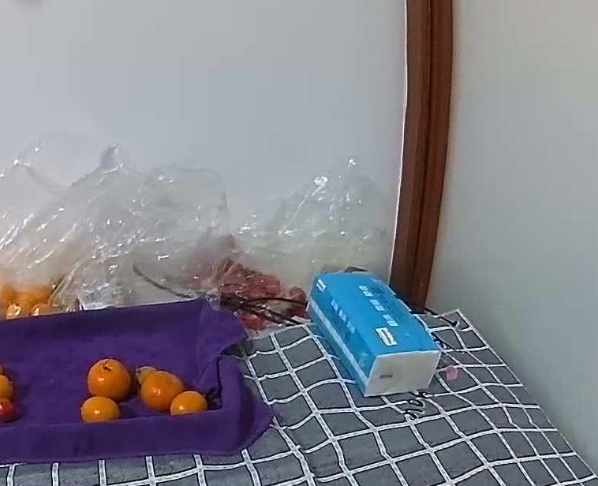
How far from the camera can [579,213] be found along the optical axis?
1.616ft

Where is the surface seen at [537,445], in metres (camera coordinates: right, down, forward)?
(0.263, 0.192, 0.442)

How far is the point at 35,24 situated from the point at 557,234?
69.4 centimetres

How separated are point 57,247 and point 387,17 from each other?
58.9 centimetres

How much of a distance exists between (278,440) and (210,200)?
27.4 centimetres

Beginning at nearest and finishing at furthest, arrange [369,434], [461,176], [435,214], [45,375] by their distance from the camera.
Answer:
[369,434], [45,375], [461,176], [435,214]

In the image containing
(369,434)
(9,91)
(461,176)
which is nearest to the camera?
(369,434)

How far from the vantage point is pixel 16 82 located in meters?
0.554

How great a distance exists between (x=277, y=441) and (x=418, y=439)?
0.441 feet

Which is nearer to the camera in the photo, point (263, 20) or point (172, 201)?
point (172, 201)

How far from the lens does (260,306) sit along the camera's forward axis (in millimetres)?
605

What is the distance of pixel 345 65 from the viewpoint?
0.702 meters

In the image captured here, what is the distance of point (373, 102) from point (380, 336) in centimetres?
40.7

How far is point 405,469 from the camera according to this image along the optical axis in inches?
15.07

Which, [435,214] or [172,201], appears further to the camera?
[435,214]

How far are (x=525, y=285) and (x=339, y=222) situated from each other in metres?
0.261

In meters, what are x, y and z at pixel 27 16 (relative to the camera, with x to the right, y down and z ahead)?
(-0.332, -0.328, 0.531)

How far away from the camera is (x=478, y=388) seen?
51.5 centimetres

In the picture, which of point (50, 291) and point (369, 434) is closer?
point (369, 434)

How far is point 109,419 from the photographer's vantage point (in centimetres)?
39.0

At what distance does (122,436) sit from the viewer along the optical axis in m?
0.369

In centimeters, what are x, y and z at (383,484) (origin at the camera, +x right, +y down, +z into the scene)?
(7.7, 19.5, 36.6)

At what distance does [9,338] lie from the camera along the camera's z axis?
49.7cm
